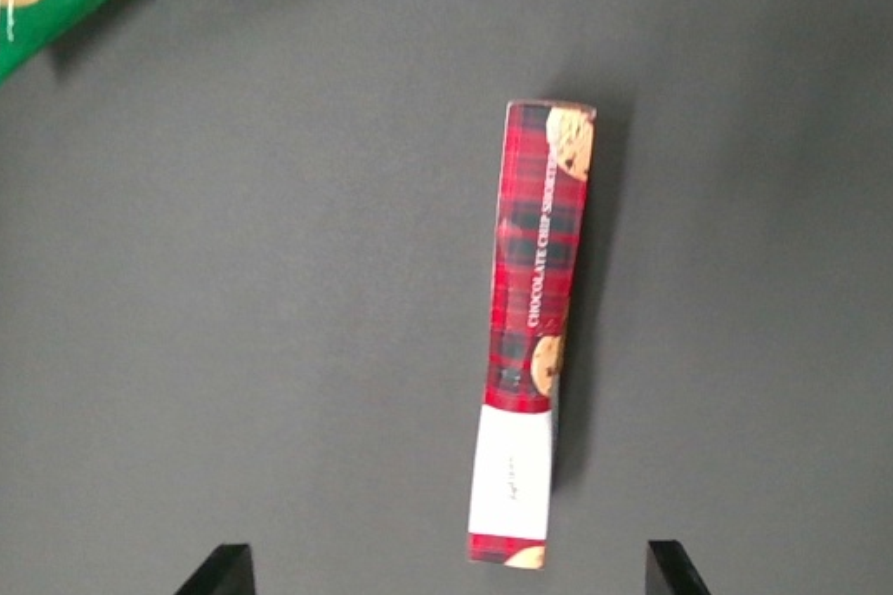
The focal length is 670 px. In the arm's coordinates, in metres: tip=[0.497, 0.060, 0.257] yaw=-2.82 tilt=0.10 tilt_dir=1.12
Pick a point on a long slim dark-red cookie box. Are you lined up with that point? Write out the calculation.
Long slim dark-red cookie box: at (529, 332)
Going straight down, the gripper lands at: (491, 355)
Error right in the picture: about 0.018 m
Error up in the picture: about 0.013 m
Picture right, in the arm's axes = (cos(yaw), sin(yaw)) = (cos(-2.82), sin(-2.82)) = (-0.949, -0.316)
Picture up, in the arm's axes = (-sin(yaw), cos(yaw)) = (0.316, -0.949)
Move = error right * picture right + error up * picture up = 0.018 * (-0.949, -0.316) + 0.013 * (0.316, -0.949) = (-0.013, -0.018) m
Target = tip + move = (0.497, 0.060) + (-0.013, -0.018) = (0.484, 0.042) m
Length of the move = sqrt((-0.013)^2 + (-0.018)^2) = 0.022 m
Lined up (within 0.02 m)? 0.022 >= 0.02, so no
